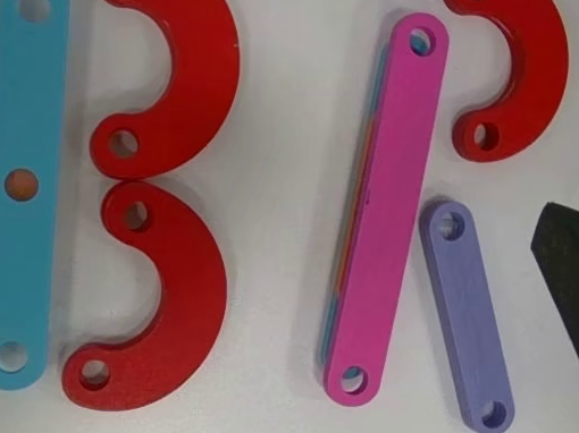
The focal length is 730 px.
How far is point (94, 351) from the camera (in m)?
0.225
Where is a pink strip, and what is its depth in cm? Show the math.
Pixel: (380, 239)
Edge pixels: (347, 405), (425, 14)
Size in pixels = sqrt((425 - 347)^2 + (405 - 14)^2) = 399 px
Actual size: about 13.1 cm
Depth = focal length * actual size / size in pixels = 730 * 13.1 / 399 = 24.0 cm
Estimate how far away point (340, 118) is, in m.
0.244
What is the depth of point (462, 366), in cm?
25.7
